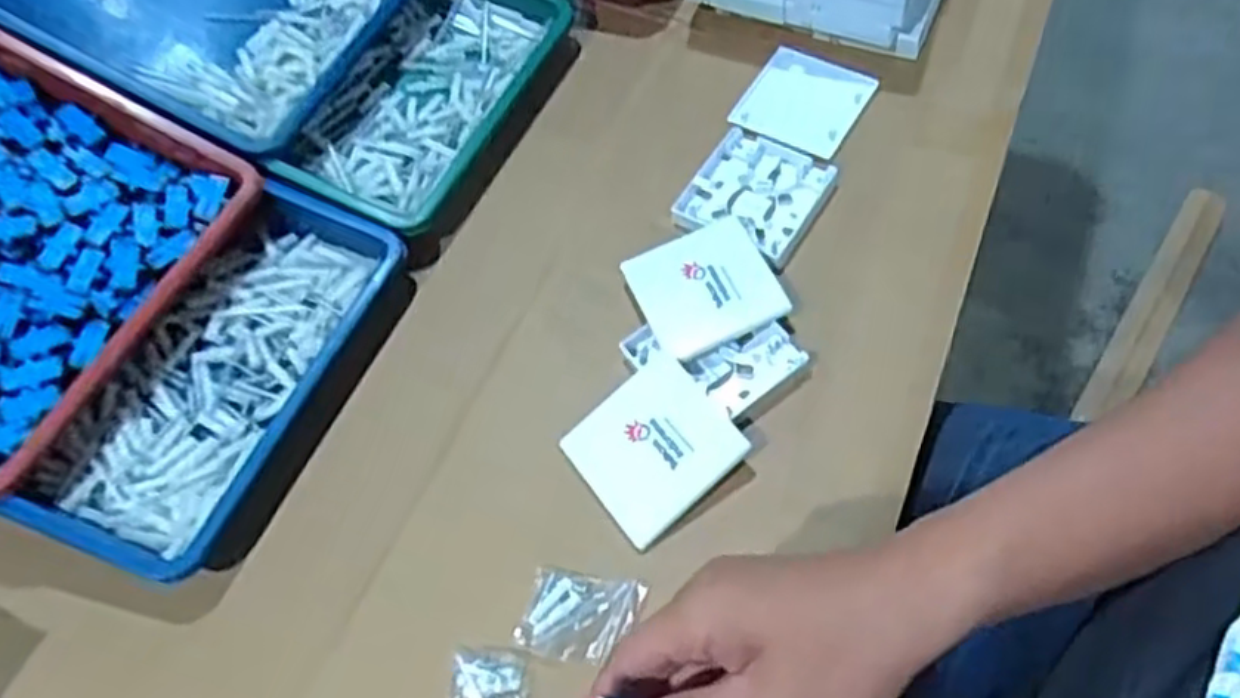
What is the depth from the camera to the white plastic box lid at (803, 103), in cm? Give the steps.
Opposite edges: (751, 82), (857, 122)
True span across the view ≈ 8.3 cm
Span in pixels = √((857 - 751)² + (122 - 82)²) = 113 px
Focal length ≈ 940 px
Distance from the camera = focal length · true span / span in pixels = 940 · 8.3 / 113 = 69.0 cm
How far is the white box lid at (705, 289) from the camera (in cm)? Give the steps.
Opposite edges: (642, 317), (765, 260)
True span across the view ≈ 8.8 cm
Span in pixels = √((765 - 642)² + (317 - 260)²) = 136 px
Distance from the camera = focal length · true span / span in pixels = 940 · 8.8 / 136 = 60.8 cm
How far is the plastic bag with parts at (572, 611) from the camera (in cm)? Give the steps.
Opposite edges: (521, 617), (638, 616)
True span across the view ≈ 6.3 cm
Span in pixels = √((638 - 521)² + (617 - 616)²) = 117 px
Distance from the camera = focal length · true span / span in pixels = 940 · 6.3 / 117 = 50.6 cm
